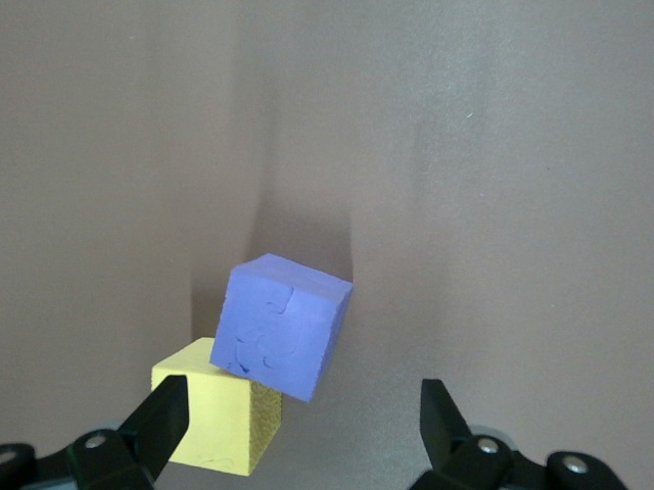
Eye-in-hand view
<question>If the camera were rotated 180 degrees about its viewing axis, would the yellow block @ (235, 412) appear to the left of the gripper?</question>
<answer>no</answer>
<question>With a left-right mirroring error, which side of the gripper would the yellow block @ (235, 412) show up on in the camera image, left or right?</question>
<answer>right</answer>
